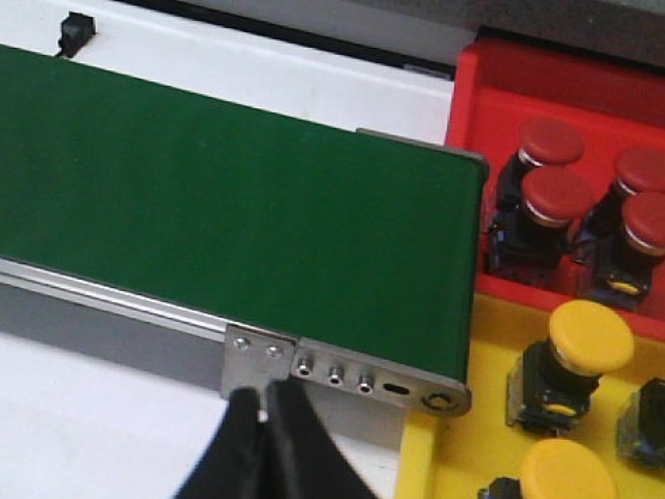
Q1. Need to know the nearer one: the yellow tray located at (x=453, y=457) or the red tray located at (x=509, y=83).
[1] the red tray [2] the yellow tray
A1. 2

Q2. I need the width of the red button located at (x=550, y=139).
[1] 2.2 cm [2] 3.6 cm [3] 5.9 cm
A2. 2

